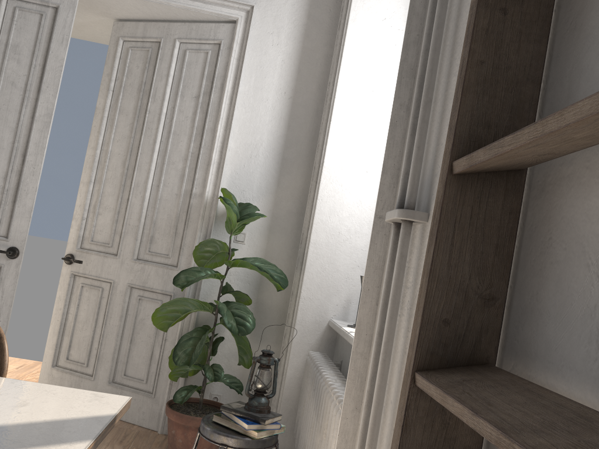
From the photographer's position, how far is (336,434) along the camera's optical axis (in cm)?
190

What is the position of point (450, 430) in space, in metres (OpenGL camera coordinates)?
(0.18, -0.24, -0.62)

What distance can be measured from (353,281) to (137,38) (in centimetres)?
239

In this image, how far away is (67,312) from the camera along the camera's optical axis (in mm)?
3736

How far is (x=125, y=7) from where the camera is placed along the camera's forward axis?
146 inches

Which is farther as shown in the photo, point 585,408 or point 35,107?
point 35,107

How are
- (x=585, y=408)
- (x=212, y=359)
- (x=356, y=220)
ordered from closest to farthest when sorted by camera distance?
(x=585, y=408)
(x=356, y=220)
(x=212, y=359)

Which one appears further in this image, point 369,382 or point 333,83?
point 333,83

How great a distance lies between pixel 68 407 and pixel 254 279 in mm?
2228

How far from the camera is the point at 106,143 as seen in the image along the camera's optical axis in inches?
150

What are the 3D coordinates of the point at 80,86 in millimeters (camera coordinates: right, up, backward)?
(-17021, 11051, -40304)

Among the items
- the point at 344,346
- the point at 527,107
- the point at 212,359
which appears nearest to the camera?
the point at 527,107

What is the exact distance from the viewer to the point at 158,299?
3.53 m

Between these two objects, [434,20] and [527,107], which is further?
[434,20]

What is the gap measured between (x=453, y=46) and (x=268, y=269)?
85.9 inches

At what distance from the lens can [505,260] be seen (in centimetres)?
63

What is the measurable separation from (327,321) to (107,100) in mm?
2297

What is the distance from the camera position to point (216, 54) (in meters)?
3.63

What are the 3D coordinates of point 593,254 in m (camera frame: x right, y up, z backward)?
(0.28, -0.02, -0.50)

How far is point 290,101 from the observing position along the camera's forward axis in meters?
3.58

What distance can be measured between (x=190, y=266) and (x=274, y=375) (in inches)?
56.2

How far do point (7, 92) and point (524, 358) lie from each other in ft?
12.3

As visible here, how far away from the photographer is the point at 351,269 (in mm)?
3177
